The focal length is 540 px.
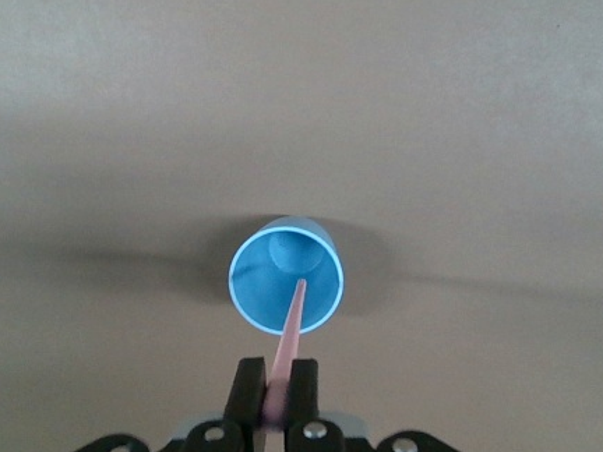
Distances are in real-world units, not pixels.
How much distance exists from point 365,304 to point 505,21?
267mm

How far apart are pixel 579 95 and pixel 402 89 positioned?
0.146 metres

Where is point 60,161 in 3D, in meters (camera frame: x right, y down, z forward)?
(-0.210, -0.057, 0.472)

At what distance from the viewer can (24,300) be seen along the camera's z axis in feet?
1.642

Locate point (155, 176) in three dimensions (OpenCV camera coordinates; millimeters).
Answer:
(-126, -43, 469)

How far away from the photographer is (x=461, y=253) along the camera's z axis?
0.466 metres

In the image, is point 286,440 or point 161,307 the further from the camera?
point 161,307

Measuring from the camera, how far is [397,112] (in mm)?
445

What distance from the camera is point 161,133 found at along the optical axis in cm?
46.1

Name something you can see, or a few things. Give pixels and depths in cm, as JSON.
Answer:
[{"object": "pale-pink chopstick", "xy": [291, 328], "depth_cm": 22.5}]

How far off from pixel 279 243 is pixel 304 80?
13.9cm

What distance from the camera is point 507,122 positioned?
44.1 cm

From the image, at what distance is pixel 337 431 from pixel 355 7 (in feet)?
1.260

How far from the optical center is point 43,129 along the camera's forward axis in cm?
46.7

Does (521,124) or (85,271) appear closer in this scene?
(521,124)

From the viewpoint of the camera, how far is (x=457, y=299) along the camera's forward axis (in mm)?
475

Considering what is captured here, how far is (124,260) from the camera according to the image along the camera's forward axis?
0.486m

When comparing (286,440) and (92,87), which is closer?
(286,440)
